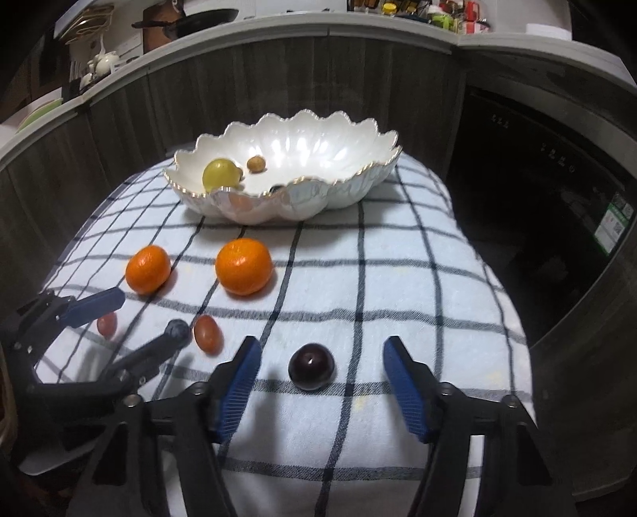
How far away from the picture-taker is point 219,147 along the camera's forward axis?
0.320 meters

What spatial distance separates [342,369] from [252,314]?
7.6 centimetres

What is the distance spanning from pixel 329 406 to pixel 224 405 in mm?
76

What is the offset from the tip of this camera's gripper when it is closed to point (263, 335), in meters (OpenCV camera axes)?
(-0.041, 0.005, 0.032)

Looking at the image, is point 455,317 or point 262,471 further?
point 455,317

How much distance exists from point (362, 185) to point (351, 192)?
0.48 inches

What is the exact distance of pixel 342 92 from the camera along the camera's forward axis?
0.560 metres

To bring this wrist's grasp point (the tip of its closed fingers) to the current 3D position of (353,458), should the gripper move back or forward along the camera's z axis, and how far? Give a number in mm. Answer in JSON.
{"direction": "back", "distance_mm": 25}

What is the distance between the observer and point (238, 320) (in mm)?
169

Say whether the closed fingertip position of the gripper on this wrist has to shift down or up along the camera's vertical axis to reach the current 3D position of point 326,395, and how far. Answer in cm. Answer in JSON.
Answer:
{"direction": "down", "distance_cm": 3.4}

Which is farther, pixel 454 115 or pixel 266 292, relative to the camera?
pixel 454 115

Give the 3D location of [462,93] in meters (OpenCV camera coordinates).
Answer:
(0.410, -0.528, 0.481)

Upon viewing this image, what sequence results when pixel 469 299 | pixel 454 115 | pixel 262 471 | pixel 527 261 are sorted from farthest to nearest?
pixel 454 115 → pixel 527 261 → pixel 469 299 → pixel 262 471

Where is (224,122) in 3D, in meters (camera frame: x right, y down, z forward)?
(-0.307, -0.479, 0.622)

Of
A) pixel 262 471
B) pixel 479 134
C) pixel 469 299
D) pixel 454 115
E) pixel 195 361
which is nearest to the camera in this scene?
pixel 262 471

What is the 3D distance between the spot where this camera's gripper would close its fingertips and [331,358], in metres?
0.012

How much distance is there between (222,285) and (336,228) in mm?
123

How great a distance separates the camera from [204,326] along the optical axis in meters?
0.148

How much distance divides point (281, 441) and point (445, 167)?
0.849m

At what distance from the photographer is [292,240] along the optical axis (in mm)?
230

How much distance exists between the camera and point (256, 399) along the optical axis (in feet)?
0.426

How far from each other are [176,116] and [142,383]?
85.0cm

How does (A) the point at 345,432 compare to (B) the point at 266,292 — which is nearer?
(A) the point at 345,432

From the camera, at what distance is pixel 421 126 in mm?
617

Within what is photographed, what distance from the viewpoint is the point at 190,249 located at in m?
0.225

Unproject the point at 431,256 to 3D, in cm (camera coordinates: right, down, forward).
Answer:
(9.7, -1.6, 20.2)

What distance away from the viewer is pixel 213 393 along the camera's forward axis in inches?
2.84
